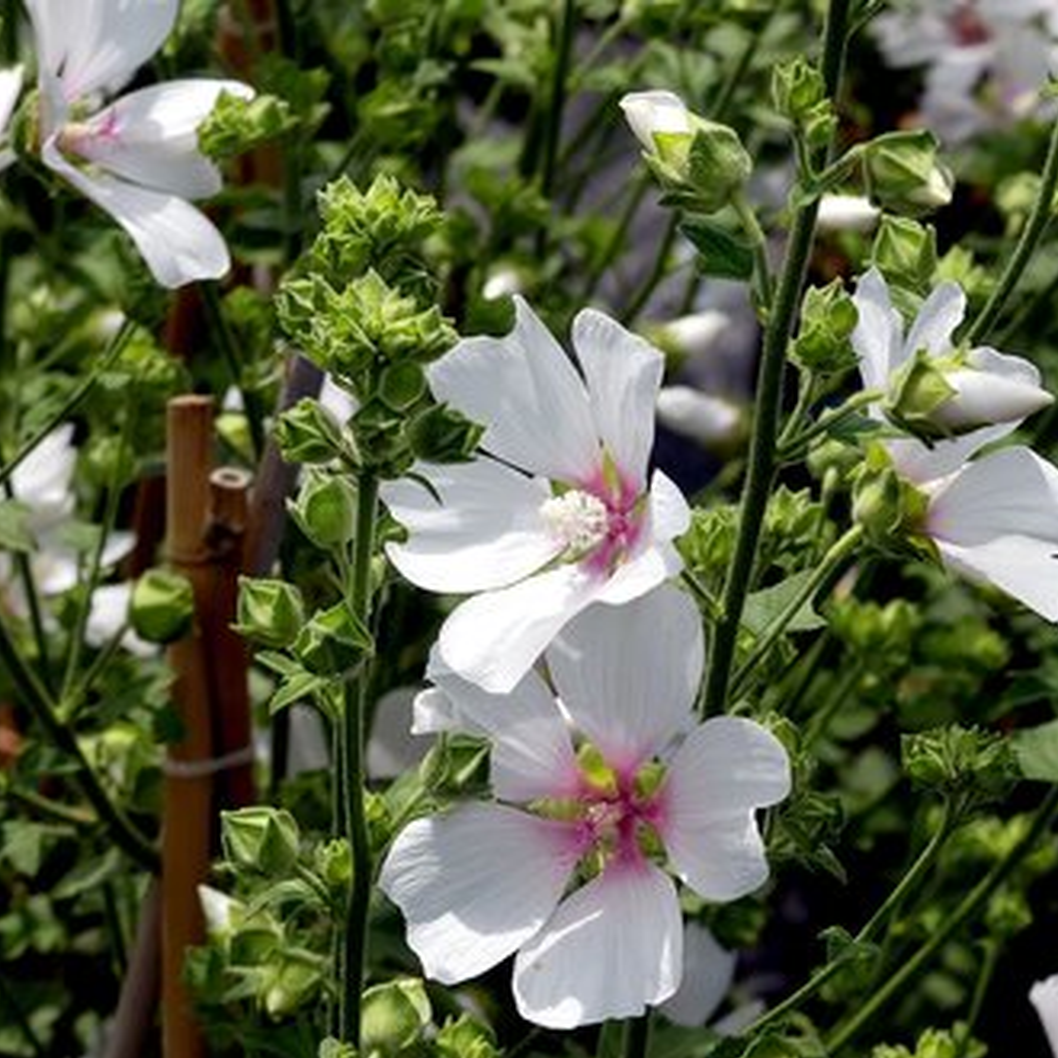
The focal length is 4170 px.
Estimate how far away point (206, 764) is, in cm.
89.7
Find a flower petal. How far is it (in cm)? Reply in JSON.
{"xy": [476, 883], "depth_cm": 71.6}
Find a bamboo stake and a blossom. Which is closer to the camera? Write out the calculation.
Bamboo stake: pixel (187, 777), depth ≈ 89.5 cm
Blossom: pixel (588, 819), depth ≈ 73.0 cm
Comparison: 73.0 < 89.5
Answer: blossom
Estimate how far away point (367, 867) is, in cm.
71.6
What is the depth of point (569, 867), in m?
0.726
